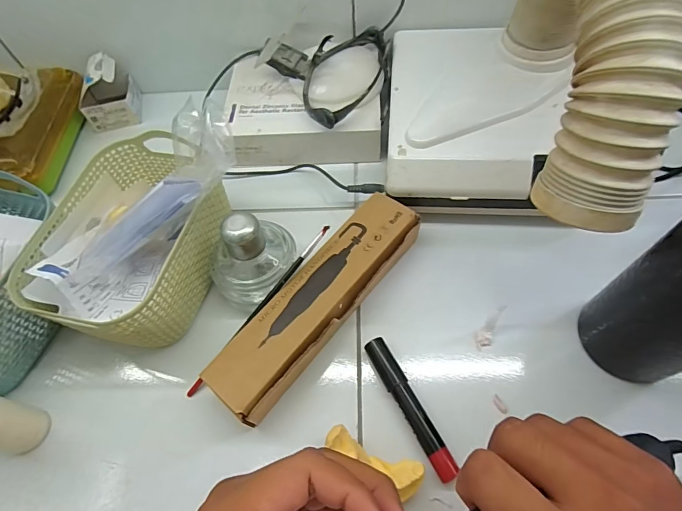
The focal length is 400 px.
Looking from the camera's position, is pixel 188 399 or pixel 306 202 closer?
pixel 188 399

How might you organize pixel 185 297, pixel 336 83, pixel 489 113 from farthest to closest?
pixel 336 83 → pixel 489 113 → pixel 185 297

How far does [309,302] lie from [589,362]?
0.224m

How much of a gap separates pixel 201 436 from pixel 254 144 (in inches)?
10.86

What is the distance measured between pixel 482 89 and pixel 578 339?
0.761ft

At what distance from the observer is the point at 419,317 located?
1.135 ft

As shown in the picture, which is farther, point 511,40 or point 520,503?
point 511,40

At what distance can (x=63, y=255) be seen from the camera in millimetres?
332

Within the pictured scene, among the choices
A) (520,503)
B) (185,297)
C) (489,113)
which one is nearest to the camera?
(520,503)

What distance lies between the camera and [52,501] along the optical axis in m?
0.298

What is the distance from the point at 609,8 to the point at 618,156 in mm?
78

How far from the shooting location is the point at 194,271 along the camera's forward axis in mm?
328

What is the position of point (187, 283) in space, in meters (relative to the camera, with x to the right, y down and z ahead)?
(-0.122, 0.022, 0.321)

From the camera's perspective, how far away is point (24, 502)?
0.298 meters

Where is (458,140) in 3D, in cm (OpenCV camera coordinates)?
(10.3, -10.1, 35.2)

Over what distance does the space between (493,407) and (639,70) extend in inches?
9.19

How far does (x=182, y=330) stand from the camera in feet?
1.099

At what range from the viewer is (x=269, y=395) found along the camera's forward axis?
28.7cm

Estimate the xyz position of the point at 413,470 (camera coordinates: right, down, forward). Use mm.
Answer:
(49, 144, 270)

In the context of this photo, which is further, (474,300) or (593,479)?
(474,300)

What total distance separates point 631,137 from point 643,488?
169mm

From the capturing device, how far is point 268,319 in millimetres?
311

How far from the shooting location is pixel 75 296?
30.1cm
